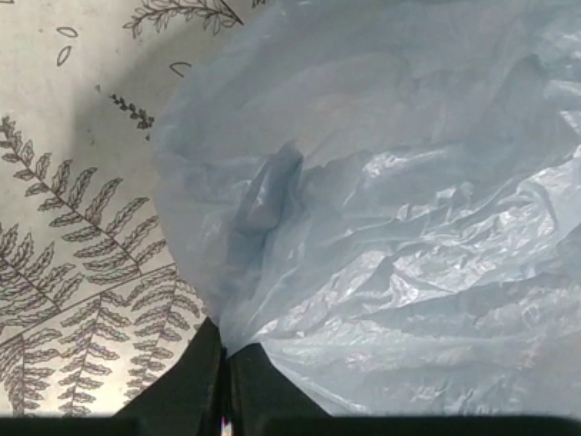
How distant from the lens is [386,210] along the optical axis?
0.17 meters

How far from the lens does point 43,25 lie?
13.7cm

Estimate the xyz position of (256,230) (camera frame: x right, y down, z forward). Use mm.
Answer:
(-9, 3, 151)

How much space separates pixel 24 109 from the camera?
13.7cm

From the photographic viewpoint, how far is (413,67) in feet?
0.60

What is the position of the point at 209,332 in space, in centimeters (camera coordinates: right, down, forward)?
(-1.8, 2.4, 12.9)

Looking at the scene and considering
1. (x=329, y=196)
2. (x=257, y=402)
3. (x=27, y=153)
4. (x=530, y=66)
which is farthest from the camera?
(x=530, y=66)

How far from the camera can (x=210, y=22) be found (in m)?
0.17

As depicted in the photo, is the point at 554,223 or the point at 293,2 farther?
the point at 554,223

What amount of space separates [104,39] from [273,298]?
75 millimetres

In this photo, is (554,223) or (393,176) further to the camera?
(554,223)

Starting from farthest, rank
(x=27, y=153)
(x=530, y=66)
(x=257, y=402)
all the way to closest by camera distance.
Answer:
(x=530, y=66) > (x=27, y=153) > (x=257, y=402)

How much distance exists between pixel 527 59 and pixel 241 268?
0.402 feet

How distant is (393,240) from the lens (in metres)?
0.17

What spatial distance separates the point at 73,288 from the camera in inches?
6.13

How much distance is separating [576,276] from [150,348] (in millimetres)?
156

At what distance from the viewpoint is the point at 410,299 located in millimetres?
183

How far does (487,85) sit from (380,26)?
43 millimetres

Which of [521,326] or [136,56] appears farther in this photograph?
[521,326]

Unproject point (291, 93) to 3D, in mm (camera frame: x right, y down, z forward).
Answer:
(0, -32, 161)

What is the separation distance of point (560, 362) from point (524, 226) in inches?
2.69

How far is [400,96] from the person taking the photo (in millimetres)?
181

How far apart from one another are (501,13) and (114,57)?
125 millimetres
